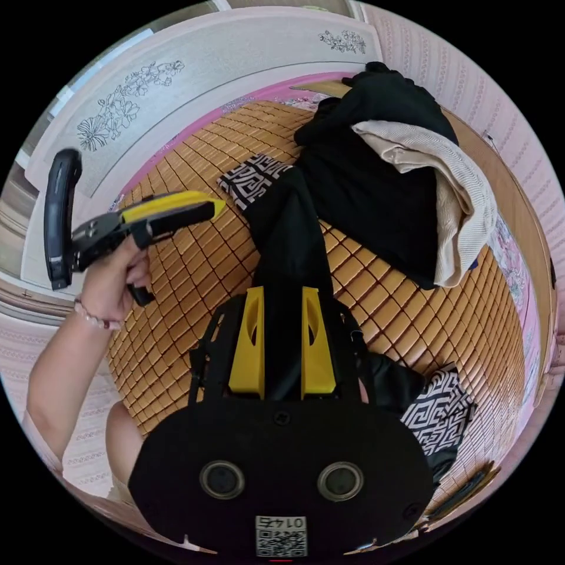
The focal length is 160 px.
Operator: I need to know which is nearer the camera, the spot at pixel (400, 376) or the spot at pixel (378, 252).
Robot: The spot at pixel (400, 376).
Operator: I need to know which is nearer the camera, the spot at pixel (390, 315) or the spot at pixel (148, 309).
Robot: The spot at pixel (390, 315).
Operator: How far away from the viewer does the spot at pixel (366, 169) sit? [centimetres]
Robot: 17.4 centimetres.
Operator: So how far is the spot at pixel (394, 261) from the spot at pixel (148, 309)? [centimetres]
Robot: 39.8 centimetres.
